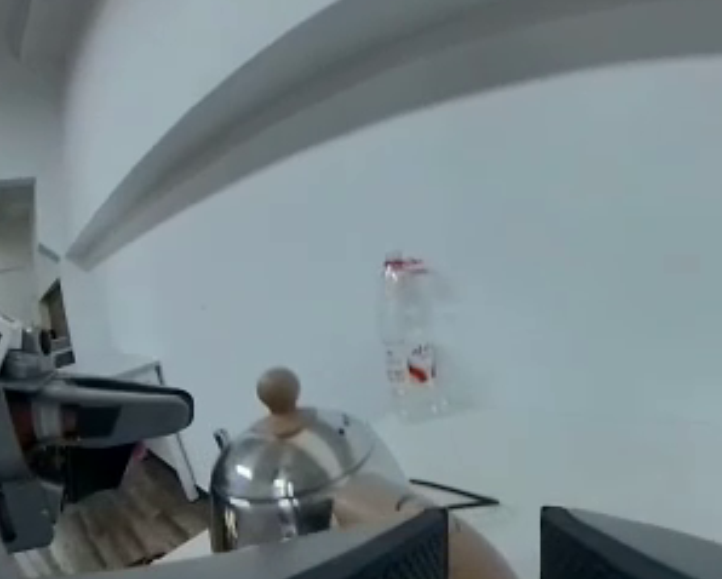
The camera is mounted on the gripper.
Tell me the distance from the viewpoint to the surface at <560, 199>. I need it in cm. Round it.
48
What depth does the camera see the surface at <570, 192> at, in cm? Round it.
47
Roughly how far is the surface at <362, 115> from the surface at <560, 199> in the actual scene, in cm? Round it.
43
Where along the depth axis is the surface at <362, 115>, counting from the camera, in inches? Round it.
28
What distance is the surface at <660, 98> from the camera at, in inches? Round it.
14
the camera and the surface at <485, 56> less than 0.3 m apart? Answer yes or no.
no
